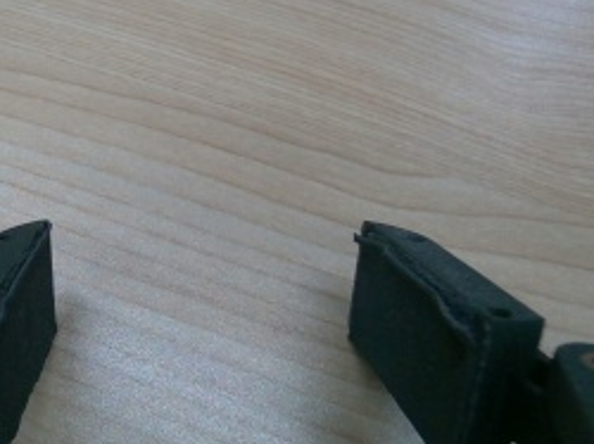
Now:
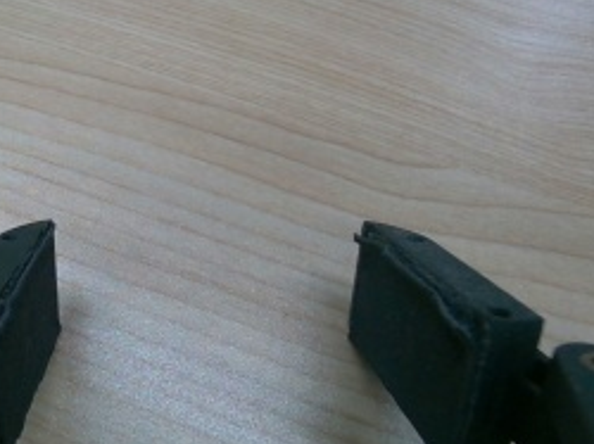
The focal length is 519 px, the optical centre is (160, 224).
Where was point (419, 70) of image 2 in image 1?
[410, 76]
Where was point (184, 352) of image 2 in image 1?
[172, 368]
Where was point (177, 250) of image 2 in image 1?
[165, 263]
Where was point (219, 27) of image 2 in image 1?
[208, 33]
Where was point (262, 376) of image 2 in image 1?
[251, 392]
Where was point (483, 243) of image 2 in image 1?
[475, 253]
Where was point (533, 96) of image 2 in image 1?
[524, 102]
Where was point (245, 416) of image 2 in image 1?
[235, 434]
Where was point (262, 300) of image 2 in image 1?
[251, 314]
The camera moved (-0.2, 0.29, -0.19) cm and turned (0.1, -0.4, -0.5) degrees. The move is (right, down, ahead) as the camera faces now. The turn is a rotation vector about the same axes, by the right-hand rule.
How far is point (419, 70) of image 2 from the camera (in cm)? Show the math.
In image 1: (410, 76)
Lens distortion: small
Corrected for the turn = (410, 76) rotated by (-0.1, 0.4, 0.5) degrees = (416, 79)
Parallax in y = 79 - 70 = 9 px, too small to triangulate
Depth by eye ≈ 14.5 cm
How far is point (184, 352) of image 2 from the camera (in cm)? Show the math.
In image 1: (172, 368)
Lens distortion: small
Corrected for the turn = (172, 368) rotated by (-0.1, 0.4, 0.5) degrees = (174, 369)
Parallax in y = 369 - 352 = 17 px
Pixels from centre = 369 - 224 = 145 px
Depth = (focal length · move down - pixels from centre · move ahead) / parallax = (519 · 0.29 - 145 · (-0.19)) / 17 = (150.51 - (-27.55)) / 17 = 178.06 / 17 = 10.5 cm
